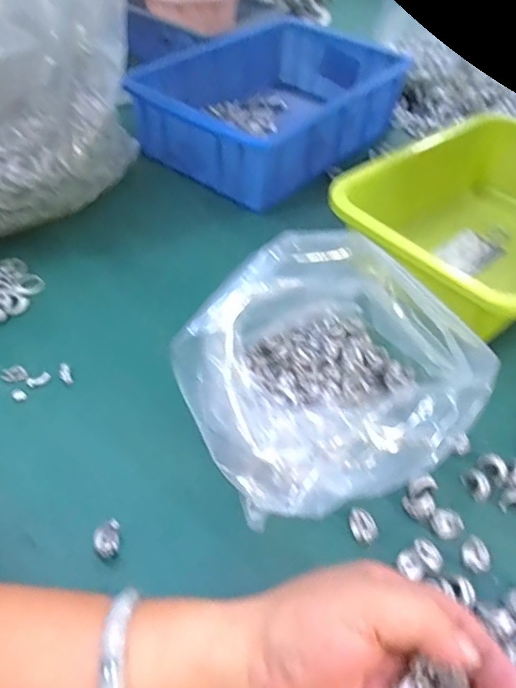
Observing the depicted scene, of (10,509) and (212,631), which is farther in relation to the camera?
(10,509)

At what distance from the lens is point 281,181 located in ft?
1.787

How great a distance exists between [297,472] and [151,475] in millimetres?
119

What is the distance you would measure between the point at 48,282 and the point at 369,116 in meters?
0.409

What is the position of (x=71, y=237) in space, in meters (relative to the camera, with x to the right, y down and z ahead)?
(-0.176, -0.101, 0.512)

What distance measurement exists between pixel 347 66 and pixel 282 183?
0.738 feet

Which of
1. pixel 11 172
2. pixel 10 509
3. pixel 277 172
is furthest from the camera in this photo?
pixel 277 172

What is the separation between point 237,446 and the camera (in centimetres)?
27.3

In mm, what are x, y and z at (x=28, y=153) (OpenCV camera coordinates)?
(-178, -148, 421)

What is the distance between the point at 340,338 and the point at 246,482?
0.169 metres

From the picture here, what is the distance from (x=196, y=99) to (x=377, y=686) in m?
0.619

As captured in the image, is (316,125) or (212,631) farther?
(316,125)

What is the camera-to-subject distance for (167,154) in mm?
598

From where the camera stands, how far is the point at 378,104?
0.629 m

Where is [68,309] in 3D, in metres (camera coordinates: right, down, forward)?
(-0.157, -0.028, 0.450)

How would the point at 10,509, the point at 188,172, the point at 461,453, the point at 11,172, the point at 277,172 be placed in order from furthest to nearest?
1. the point at 188,172
2. the point at 277,172
3. the point at 11,172
4. the point at 461,453
5. the point at 10,509

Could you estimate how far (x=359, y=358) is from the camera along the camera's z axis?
0.398 metres

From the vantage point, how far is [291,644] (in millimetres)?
211

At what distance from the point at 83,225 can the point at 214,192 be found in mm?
137

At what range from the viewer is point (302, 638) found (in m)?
0.211

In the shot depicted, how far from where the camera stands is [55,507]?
0.334m

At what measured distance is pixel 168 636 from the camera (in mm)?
225
